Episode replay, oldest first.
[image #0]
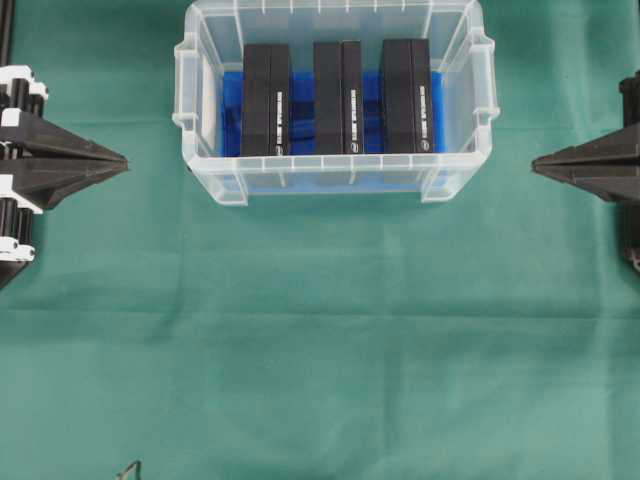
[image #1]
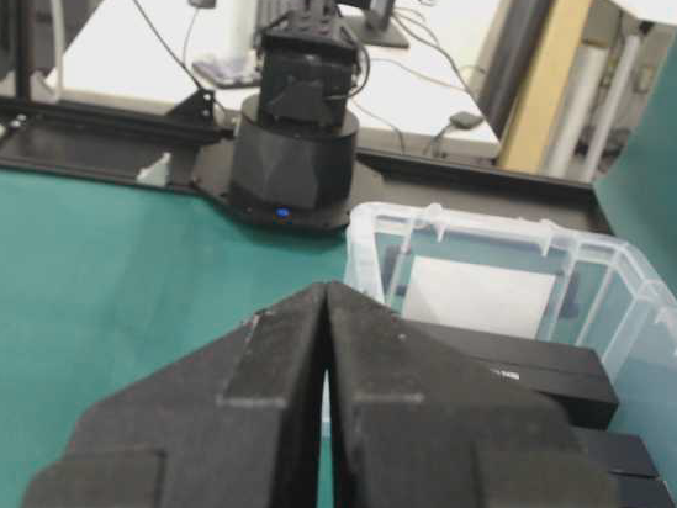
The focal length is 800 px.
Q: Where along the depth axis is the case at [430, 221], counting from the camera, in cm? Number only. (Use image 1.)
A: 48.0
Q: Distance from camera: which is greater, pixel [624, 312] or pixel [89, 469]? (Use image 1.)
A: pixel [624, 312]
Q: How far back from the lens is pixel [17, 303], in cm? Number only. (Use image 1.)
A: 59.8
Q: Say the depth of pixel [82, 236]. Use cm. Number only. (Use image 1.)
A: 69.3
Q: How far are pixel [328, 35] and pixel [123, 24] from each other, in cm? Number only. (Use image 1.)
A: 69.2
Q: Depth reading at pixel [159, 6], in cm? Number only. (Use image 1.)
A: 133.8
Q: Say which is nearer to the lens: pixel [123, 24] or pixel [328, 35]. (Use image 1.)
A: pixel [328, 35]
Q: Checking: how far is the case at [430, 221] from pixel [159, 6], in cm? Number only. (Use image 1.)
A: 100.7
